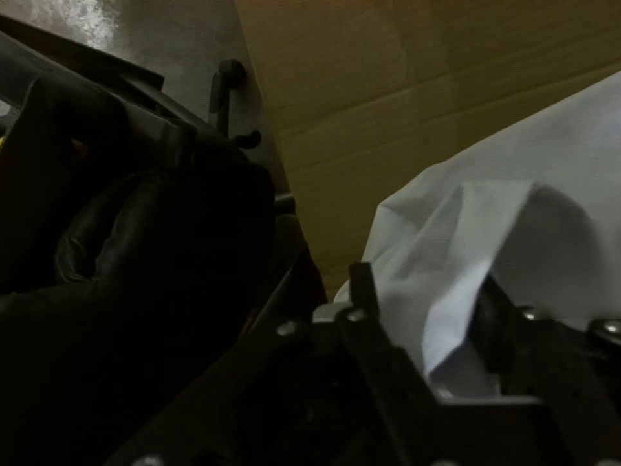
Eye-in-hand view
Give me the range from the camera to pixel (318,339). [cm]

I'd say 12.5 cm.

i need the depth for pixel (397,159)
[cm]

Its depth is about 32.9 cm.

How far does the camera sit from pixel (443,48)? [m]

Depth: 0.302 m.

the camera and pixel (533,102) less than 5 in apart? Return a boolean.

False

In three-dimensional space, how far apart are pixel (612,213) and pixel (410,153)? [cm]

Roughly 13.1 cm in a straight line.

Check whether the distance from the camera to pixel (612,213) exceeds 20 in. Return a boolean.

False

